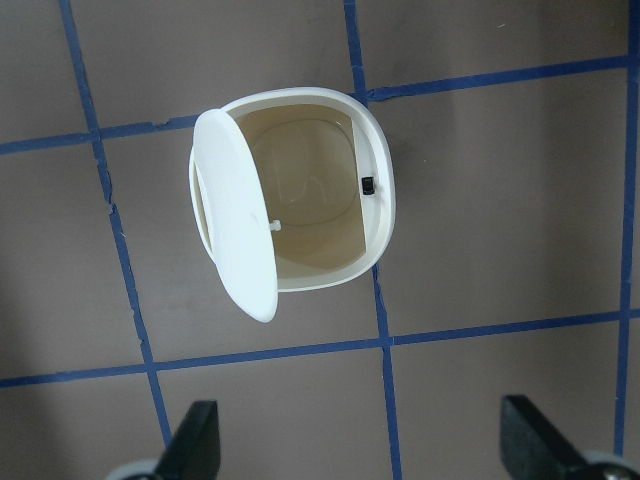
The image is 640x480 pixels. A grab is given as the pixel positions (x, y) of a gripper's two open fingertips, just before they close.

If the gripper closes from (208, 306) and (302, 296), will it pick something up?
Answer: No

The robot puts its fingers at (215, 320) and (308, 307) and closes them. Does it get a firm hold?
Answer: No

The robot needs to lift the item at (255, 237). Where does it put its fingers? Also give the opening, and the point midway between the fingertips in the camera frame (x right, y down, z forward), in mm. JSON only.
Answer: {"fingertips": [[160, 248], [300, 207]], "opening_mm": 84, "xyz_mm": [-55, -5, 261]}

